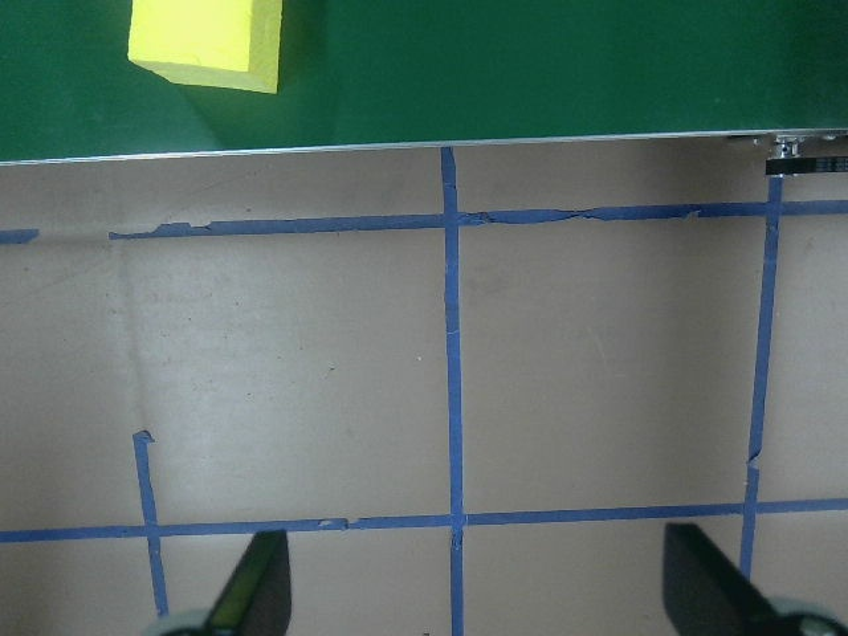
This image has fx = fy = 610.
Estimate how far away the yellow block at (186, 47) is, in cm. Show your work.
Actual span: about 8.0 cm
Endpoints: (127, 47), (280, 47)
Span in the image = 280 - 127 = 153 px
Distance = focal length * actual span / span in the image = 610 * 8.0 / 153 = 31.9 cm
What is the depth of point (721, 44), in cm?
36.3
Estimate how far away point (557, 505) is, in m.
0.525
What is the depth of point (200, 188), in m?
0.470
